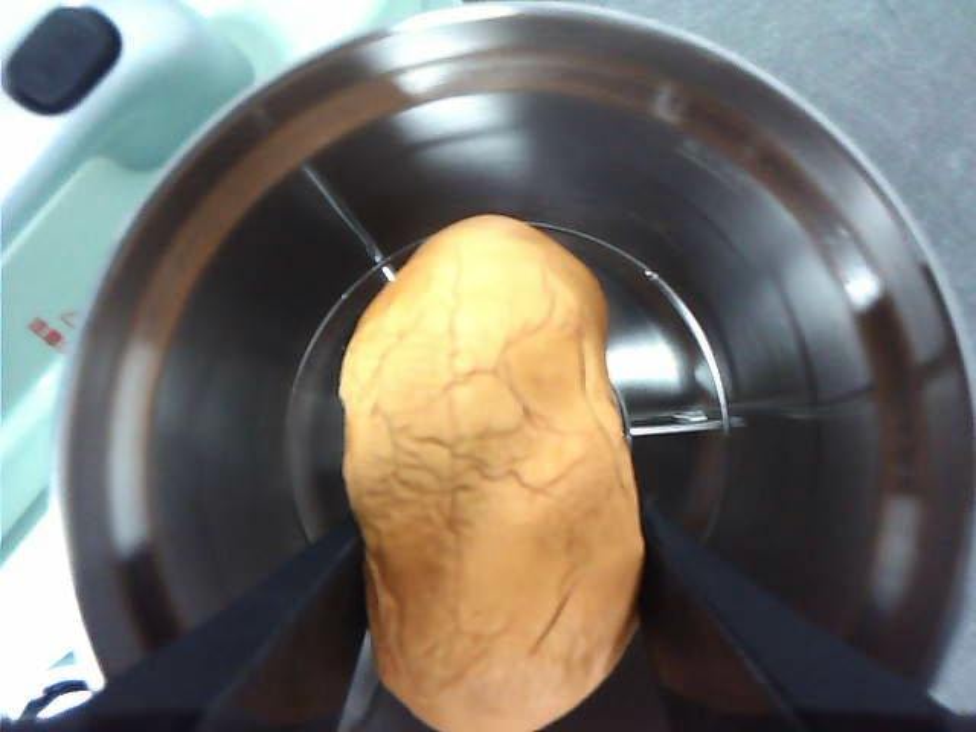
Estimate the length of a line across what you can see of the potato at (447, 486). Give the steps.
Real size: about 4.4 cm
Opposite edges: (349, 497), (631, 466)
Size in pixels = sqrt((631 - 349)^2 + (497 - 466)^2) = 284 px
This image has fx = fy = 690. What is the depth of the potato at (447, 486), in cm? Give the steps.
Distance from the camera = focal length * real size / size in pixels = 690 * 4.4 / 284 = 10.7 cm
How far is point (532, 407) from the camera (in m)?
0.103
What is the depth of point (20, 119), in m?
0.125
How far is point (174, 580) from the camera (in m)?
0.124
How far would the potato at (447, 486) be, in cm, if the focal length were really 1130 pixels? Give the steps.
Distance from the camera = focal length * real size / size in pixels = 1130 * 4.4 / 284 = 17.5 cm
